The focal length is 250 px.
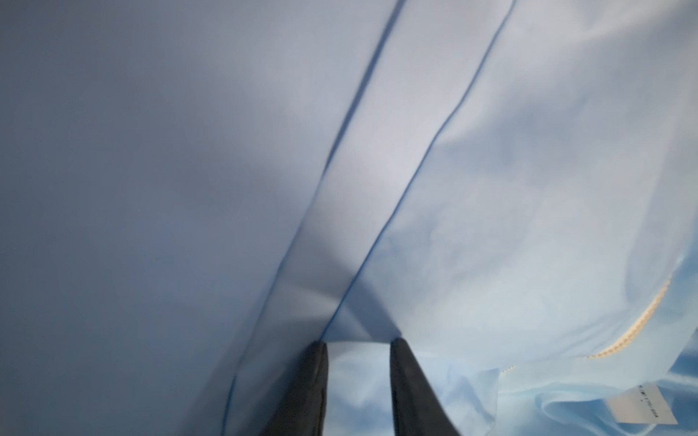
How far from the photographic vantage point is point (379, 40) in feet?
0.20

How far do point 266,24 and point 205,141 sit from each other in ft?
0.10

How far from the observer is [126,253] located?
66 millimetres

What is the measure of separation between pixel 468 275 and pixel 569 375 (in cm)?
13.0

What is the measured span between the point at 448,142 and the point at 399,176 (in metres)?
0.02

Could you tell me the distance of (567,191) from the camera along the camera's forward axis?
0.271 feet

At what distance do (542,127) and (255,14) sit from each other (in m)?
0.09

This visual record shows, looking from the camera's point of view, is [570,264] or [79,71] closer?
[79,71]

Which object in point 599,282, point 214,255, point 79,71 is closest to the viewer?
point 79,71

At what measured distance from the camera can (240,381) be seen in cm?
8.6

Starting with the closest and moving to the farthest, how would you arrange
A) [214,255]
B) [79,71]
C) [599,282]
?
[79,71] < [214,255] < [599,282]

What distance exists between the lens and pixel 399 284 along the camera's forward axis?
9.5cm

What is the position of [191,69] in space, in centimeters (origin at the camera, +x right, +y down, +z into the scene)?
(-3.9, -3.4, 6.1)

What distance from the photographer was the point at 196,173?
0.07 m

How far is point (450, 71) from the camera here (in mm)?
68

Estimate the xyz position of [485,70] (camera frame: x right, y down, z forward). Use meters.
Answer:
(0.039, -0.039, 0.069)

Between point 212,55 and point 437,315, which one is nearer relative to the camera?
point 212,55

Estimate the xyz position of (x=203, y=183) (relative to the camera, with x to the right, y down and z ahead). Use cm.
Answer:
(-4.1, -0.9, 7.0)

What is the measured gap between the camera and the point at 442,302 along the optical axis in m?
0.10

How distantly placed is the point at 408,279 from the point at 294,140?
0.06 metres

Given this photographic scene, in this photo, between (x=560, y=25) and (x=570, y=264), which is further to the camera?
(x=570, y=264)

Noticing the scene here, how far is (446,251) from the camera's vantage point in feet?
0.30

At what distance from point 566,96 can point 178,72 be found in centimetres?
11.0
